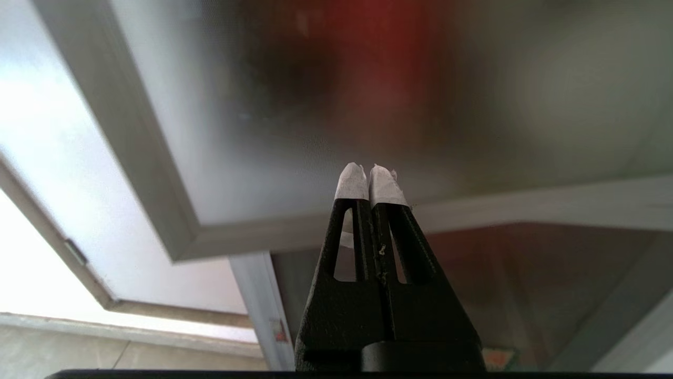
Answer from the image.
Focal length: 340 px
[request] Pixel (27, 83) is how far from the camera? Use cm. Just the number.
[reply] 65.0
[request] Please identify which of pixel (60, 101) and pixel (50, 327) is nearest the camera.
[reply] pixel (60, 101)
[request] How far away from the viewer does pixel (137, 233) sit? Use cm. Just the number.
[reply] 88.8
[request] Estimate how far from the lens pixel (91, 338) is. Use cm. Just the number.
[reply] 124.2
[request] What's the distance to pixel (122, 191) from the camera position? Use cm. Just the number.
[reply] 79.3
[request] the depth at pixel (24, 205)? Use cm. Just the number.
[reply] 86.0
